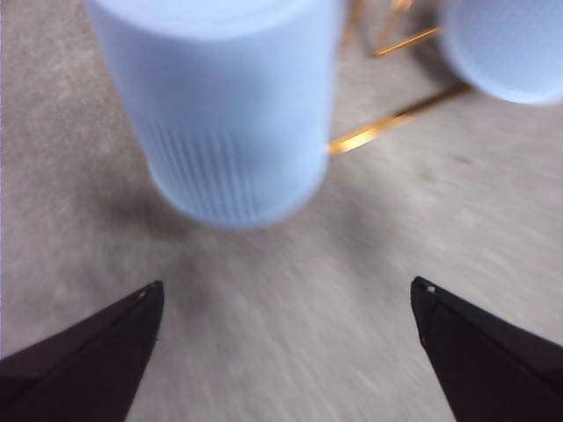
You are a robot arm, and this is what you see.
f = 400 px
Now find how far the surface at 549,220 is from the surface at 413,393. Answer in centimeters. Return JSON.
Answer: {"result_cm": 12.7}
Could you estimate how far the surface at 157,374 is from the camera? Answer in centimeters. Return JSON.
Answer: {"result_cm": 20.4}
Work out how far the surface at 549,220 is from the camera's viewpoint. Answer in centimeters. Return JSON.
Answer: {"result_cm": 23.4}
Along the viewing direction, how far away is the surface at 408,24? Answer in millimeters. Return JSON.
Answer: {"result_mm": 256}
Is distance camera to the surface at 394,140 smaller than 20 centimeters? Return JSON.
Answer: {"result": false}
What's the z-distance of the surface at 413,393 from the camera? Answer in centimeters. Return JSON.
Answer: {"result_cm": 20.9}
